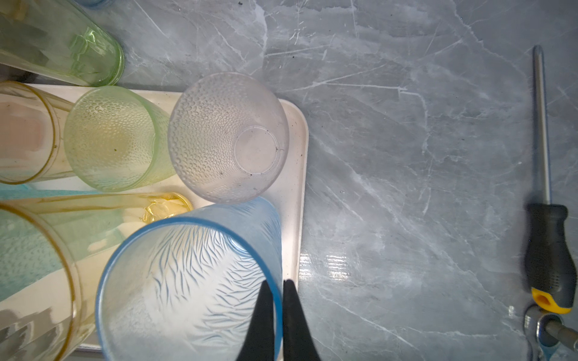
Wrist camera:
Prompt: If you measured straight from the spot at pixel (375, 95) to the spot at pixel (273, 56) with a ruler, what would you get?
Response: Around 118mm.

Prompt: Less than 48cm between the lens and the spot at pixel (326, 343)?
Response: Yes.

